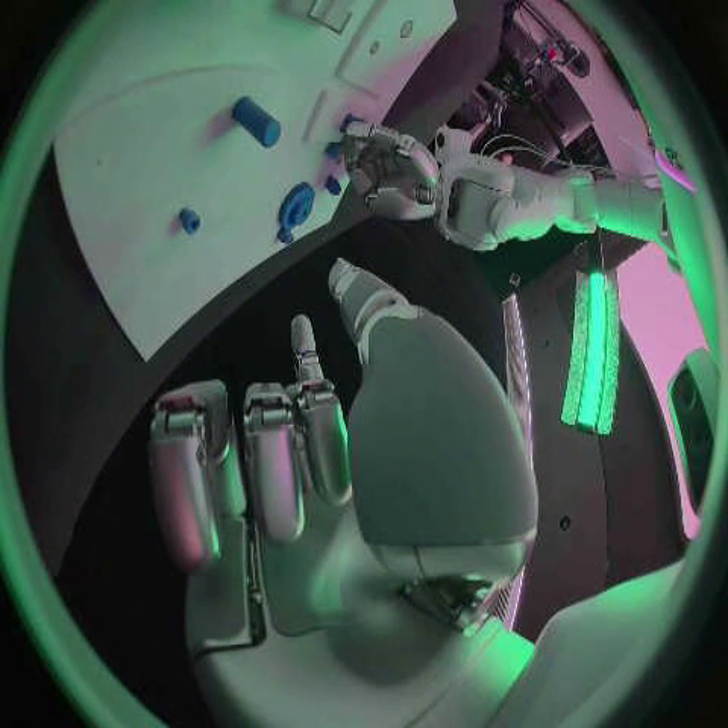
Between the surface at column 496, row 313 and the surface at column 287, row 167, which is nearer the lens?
the surface at column 287, row 167
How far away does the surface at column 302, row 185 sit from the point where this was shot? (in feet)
~0.7ft
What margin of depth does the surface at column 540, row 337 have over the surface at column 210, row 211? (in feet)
~4.7ft
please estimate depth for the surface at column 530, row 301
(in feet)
~6.2ft
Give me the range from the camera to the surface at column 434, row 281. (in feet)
~4.6ft
